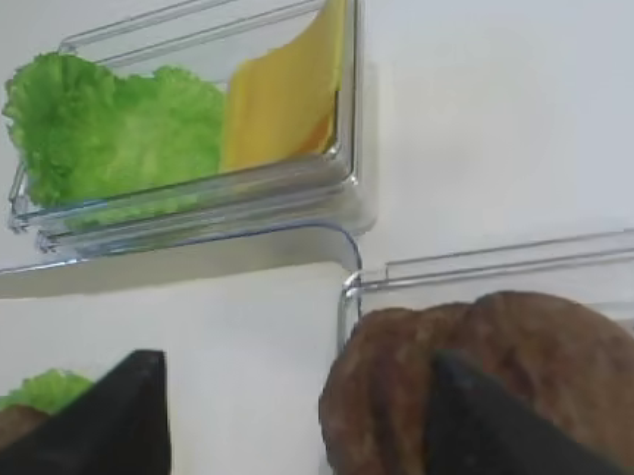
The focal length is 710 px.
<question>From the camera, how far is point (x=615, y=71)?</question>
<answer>Approx. 37.4cm</answer>
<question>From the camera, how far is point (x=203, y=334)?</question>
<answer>Approx. 38.5cm</answer>
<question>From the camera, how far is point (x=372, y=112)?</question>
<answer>Approx. 42.2cm</answer>
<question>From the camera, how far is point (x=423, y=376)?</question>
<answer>Approx. 26.7cm</answer>
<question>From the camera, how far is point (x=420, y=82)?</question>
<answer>Approx. 42.0cm</answer>
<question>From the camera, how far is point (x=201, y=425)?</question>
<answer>Approx. 35.8cm</answer>
